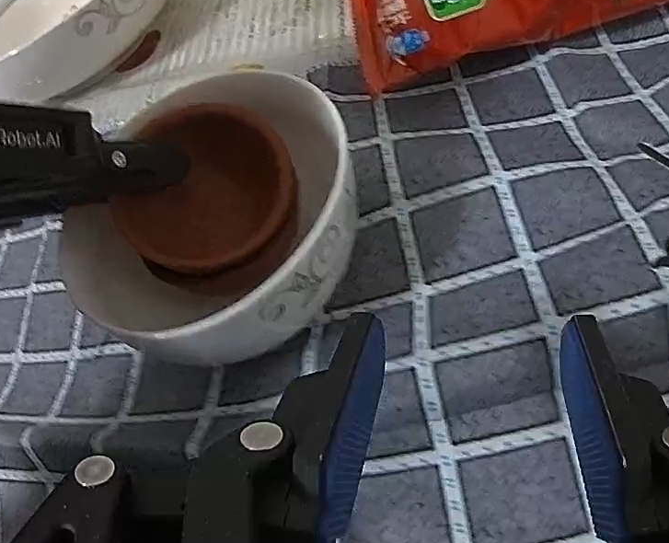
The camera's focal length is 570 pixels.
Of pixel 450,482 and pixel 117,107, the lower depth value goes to pixel 450,482.
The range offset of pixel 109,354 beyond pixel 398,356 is 0.057 meters.
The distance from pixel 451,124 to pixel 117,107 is 0.215 meters.
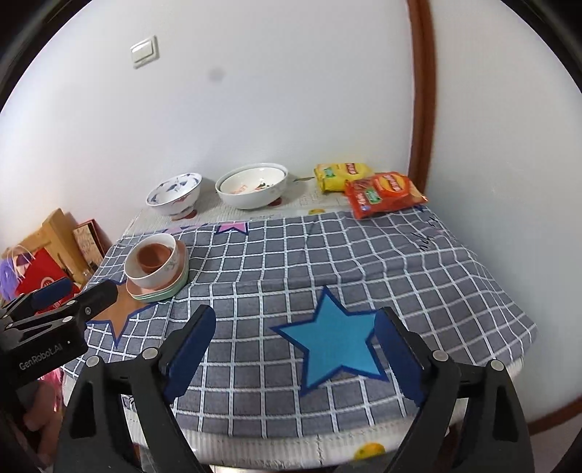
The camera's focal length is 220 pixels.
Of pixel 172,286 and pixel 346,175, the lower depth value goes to pixel 172,286.
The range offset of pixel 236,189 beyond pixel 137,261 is 0.263 meters.
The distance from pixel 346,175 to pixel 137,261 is 0.542 meters.
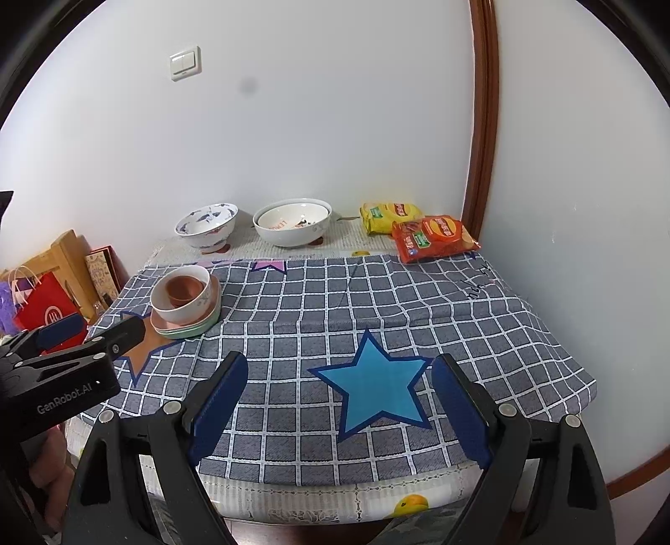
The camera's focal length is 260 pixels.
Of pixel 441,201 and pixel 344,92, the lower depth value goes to pixel 344,92.
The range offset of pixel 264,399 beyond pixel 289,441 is 0.044 meters.
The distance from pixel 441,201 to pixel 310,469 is 0.764 meters.
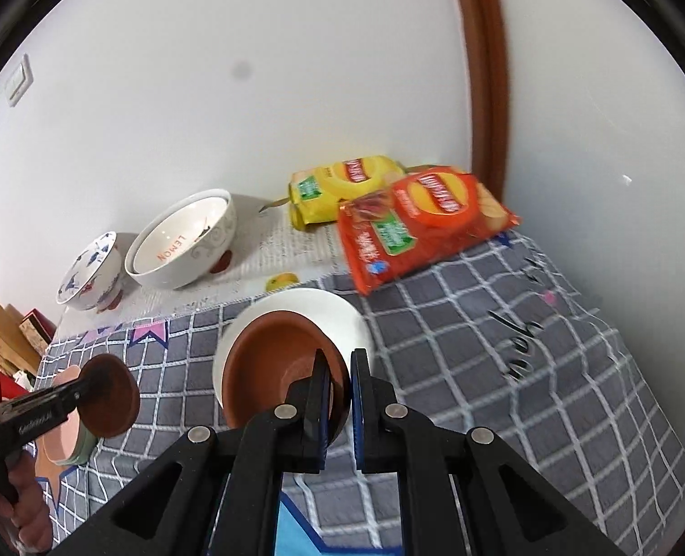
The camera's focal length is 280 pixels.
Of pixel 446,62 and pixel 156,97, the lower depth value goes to pixel 156,97.
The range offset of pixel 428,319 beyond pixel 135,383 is 0.084 meters.
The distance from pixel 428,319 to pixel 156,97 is 0.499 meters.
